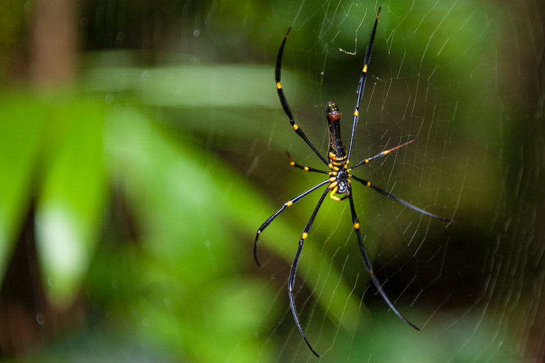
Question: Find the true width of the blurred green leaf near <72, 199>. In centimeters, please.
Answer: 6.6 cm

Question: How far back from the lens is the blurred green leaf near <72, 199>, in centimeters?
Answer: 56.5 cm

